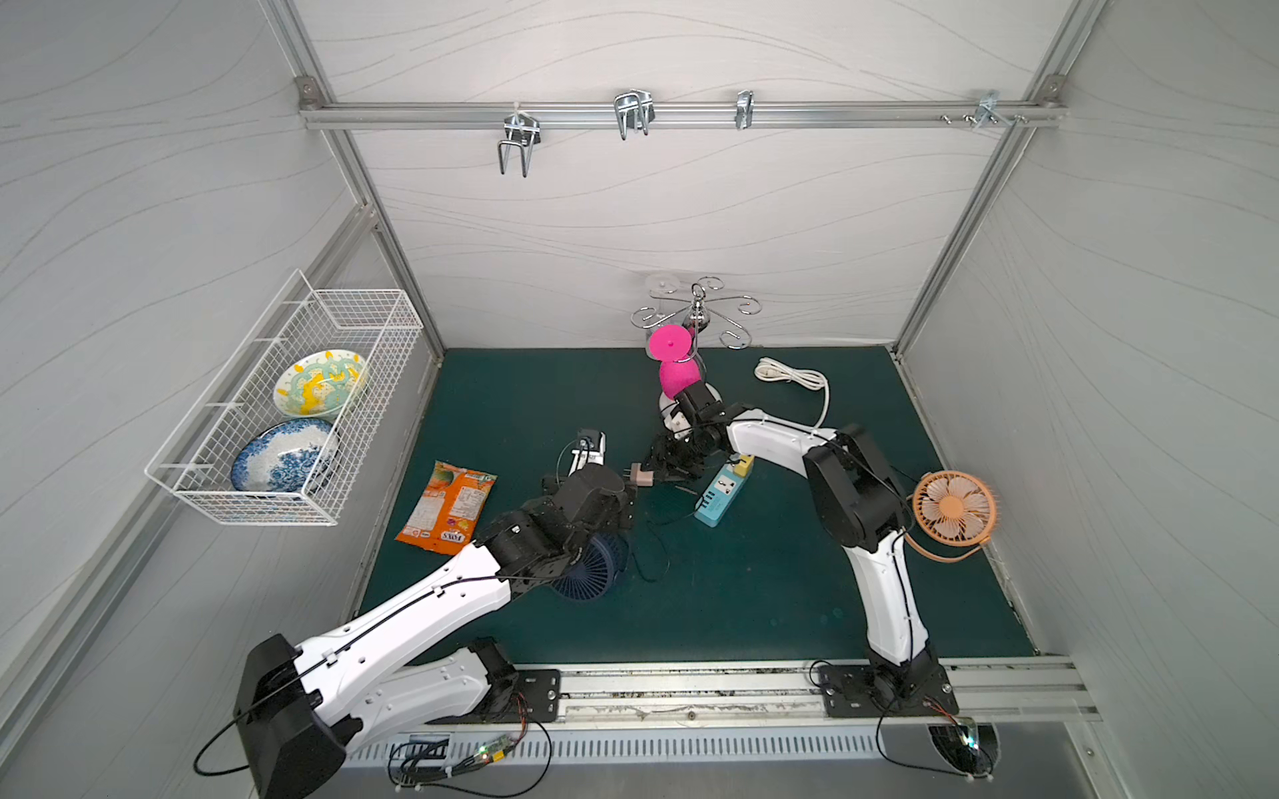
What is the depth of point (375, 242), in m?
1.00
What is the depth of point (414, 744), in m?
0.73
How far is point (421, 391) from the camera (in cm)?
120.0
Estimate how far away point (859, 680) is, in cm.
76.1
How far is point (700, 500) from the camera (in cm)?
93.1
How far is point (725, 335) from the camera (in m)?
0.85
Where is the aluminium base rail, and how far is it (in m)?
(594, 694), 0.764 m
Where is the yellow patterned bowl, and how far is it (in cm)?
(318, 384), 71.6 cm
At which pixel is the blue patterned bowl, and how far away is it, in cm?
(288, 455), 64.2 cm
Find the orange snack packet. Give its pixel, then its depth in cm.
(451, 503), 93.5 cm
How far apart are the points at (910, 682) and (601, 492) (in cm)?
49.0
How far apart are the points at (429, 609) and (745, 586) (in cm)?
56.4
